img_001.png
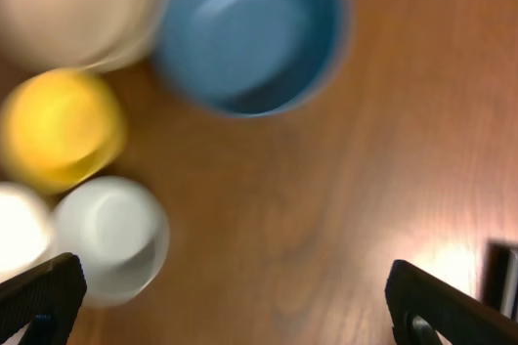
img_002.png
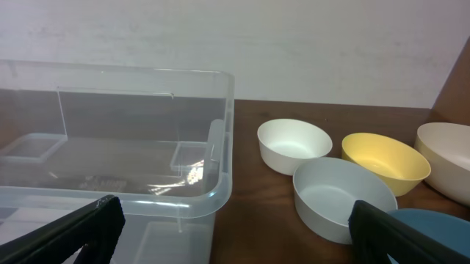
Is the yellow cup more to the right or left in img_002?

right

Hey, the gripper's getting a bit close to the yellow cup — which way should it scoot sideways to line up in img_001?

left

